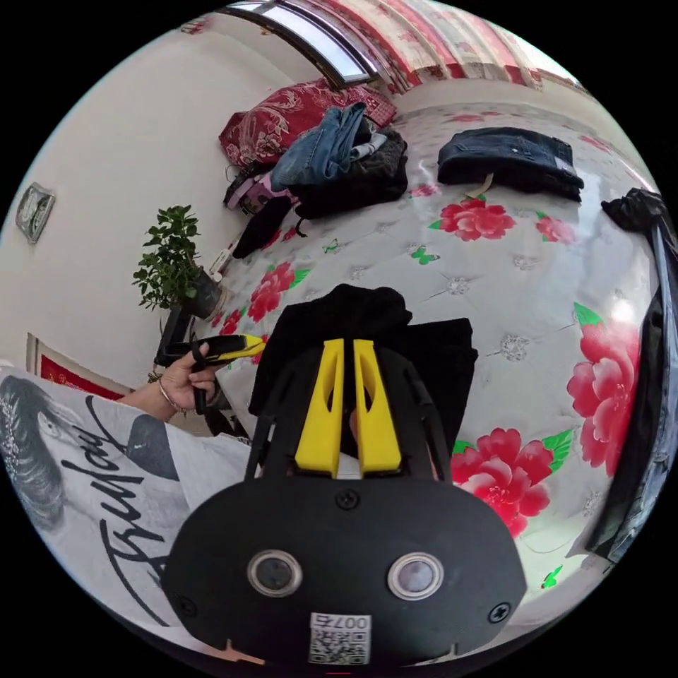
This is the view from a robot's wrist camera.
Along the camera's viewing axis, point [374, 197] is 0.44 m out.
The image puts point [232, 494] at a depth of 0.04 m.
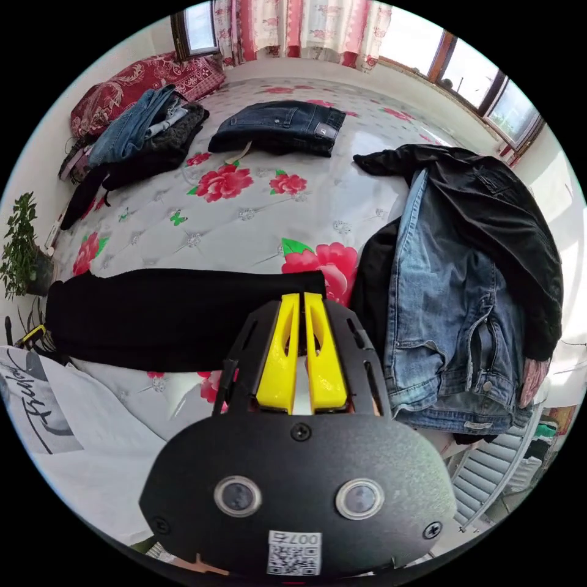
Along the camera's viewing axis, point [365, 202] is 0.34 m out.
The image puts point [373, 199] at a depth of 0.35 m.
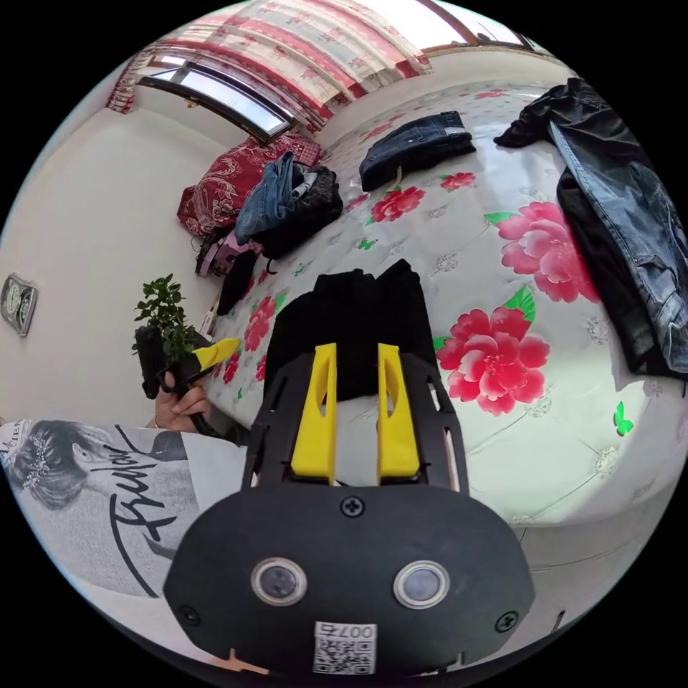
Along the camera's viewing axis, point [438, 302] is 0.27 m out.
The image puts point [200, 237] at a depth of 1.07 m.
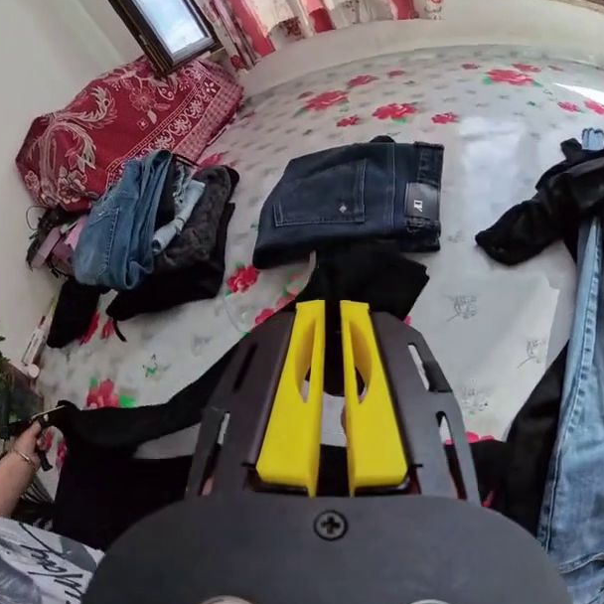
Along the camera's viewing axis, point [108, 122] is 0.83 m out.
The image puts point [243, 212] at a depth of 0.74 m.
